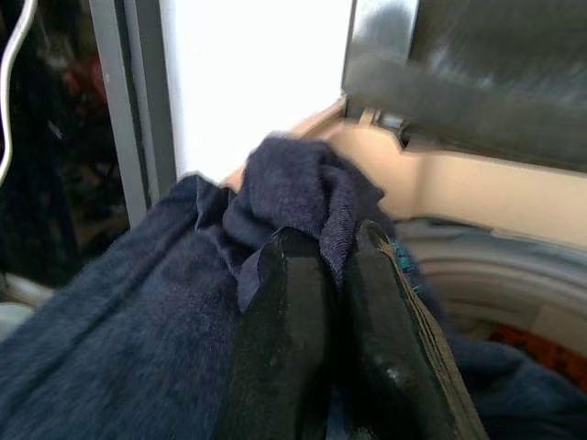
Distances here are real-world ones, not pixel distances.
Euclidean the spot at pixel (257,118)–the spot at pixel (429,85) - 31.0 cm
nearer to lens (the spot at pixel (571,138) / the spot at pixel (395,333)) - the spot at pixel (395,333)
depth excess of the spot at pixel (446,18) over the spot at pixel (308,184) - 19.2 cm
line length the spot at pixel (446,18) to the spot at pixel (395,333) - 30.6 cm
